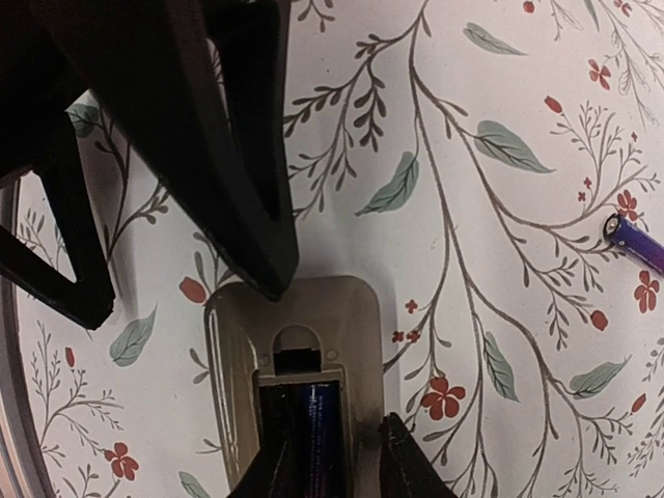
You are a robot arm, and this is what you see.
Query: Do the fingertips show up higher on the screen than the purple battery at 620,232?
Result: no
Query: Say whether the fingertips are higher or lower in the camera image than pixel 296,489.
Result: higher
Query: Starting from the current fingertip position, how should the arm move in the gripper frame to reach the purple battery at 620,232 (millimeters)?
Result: 101 millimetres right; 50 millimetres up; 28 millimetres forward
